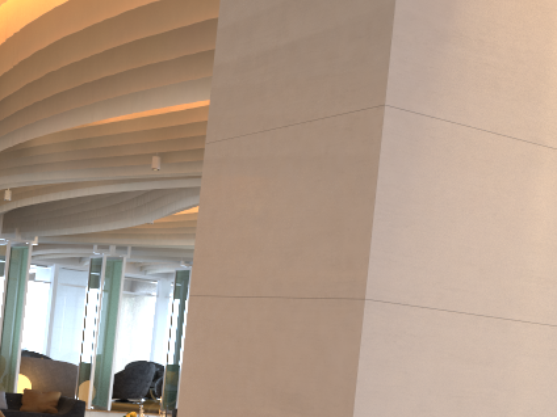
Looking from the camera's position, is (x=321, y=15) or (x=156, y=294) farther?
(x=156, y=294)

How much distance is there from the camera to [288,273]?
4.12 m

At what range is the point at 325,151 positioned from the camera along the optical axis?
4.04 m

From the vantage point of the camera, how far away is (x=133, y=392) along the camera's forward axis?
2758 centimetres

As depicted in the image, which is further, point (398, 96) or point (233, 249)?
point (233, 249)

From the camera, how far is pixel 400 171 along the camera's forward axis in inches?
149

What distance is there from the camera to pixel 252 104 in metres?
4.54

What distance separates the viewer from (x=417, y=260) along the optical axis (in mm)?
3809

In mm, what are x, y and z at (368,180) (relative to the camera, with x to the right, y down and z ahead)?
(291, -89, 3785)

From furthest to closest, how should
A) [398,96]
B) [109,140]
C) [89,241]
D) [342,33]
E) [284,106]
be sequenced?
[89,241], [109,140], [284,106], [342,33], [398,96]

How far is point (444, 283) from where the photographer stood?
3.86 metres

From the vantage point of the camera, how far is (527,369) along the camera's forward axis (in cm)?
404

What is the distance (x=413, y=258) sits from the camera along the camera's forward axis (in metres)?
3.80

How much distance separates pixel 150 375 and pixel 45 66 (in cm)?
1897

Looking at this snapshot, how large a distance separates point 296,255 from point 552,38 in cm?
118

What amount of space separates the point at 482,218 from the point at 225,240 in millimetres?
1090

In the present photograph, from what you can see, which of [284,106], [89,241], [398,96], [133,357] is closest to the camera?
[398,96]

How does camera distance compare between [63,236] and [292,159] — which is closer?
[292,159]

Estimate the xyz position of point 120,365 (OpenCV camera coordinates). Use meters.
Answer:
(-4.35, 4.31, 31.98)

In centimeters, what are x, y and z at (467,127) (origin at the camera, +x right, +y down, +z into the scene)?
(63, -27, 394)

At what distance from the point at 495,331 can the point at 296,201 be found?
84 cm

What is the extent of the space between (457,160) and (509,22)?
53 centimetres

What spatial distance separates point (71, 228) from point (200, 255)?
17.1m
